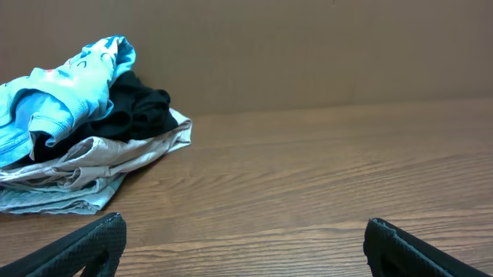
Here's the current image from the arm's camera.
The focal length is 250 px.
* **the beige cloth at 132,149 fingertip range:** 30.4 cm
